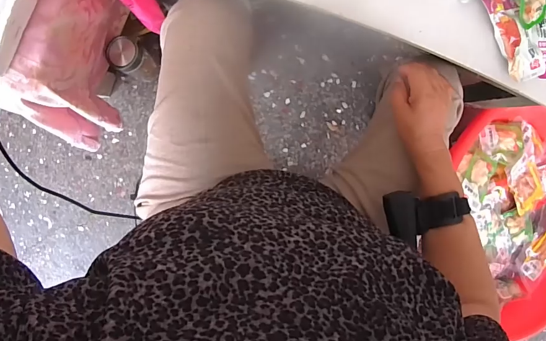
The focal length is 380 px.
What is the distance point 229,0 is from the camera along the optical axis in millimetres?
444

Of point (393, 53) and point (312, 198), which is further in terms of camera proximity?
point (393, 53)

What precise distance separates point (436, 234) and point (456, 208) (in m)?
0.036

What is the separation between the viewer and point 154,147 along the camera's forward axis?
0.467 metres

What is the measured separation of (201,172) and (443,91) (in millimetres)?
311

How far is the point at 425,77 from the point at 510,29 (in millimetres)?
153

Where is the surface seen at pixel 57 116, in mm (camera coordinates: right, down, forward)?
(-379, -86, 586)

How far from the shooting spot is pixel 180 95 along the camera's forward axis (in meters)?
0.430

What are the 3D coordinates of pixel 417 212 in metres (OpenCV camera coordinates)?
(0.165, 0.052, 0.414)

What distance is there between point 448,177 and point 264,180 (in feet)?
0.697

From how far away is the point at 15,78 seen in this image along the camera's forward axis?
0.446 metres

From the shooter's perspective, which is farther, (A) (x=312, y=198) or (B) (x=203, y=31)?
(B) (x=203, y=31)

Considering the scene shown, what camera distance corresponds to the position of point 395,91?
1.409ft

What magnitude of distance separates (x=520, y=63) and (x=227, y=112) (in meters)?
0.393

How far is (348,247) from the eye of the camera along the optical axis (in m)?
0.274

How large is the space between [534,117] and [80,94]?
3.799ft

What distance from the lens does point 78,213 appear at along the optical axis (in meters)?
0.880

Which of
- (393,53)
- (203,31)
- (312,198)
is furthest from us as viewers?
(393,53)

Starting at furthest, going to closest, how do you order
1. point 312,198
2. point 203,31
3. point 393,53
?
point 393,53 > point 203,31 > point 312,198

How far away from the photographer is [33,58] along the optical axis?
1.496 feet

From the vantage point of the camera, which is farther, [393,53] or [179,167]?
[393,53]

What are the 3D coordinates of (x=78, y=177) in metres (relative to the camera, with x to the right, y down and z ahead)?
(-0.490, 0.028, 0.874)

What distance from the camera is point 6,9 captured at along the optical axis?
0.382m
